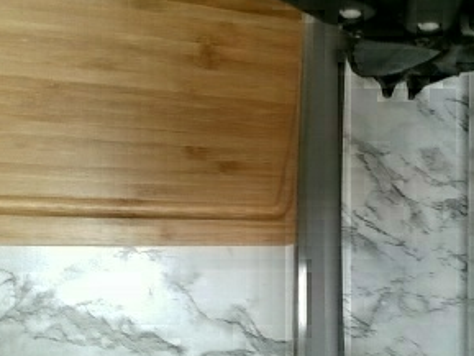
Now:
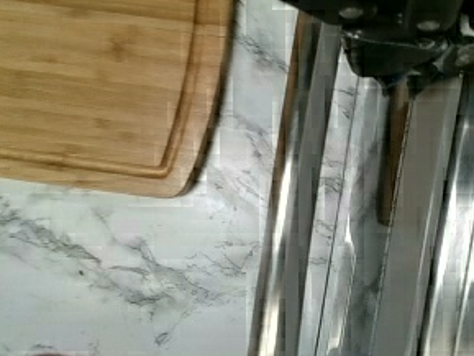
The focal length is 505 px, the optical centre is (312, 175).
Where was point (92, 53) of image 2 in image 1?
[172, 57]
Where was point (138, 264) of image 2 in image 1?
[238, 344]
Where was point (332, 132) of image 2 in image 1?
[450, 147]
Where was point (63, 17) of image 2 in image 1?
[124, 6]
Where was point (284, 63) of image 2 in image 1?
hidden
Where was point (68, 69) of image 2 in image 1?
[137, 79]
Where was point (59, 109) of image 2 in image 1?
[127, 135]
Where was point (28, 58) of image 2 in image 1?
[73, 62]
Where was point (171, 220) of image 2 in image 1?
[278, 276]
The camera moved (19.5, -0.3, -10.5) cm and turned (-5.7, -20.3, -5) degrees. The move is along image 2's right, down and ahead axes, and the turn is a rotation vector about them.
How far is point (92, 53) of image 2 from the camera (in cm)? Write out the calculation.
In image 1: (172, 57)
Lens distortion: small
Without the rotation = (172, 57) rotated by (5.7, 20.3, 5) degrees = (366, 3)
Disparity in x = 366 - 92 = 274 px
Pixels from centre = 366 - 312 = 54 px
Depth = (focal length · move right - pixels from centre · move ahead) / disparity = (505 · 19.5 - 54 · (-10.5)) / 274 = (9847.5 - (-567)) / 274 = 10414.5 / 274 = 38.0 cm
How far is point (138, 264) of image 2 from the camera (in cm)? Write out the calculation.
In image 1: (238, 344)
Lens distortion: small
Without the rotation = (238, 344) rotated by (5.7, 20.3, 5) degrees = (406, 291)
Disparity in x = 406 - 138 = 268 px
Pixels from centre = 406 - 312 = 94 px
Depth = (focal length · move right - pixels from centre · move ahead) / disparity = (505 · 19.5 - 94 · (-10.5)) / 268 = (9847.5 - (-987)) / 268 = 10834.5 / 268 = 40.4 cm
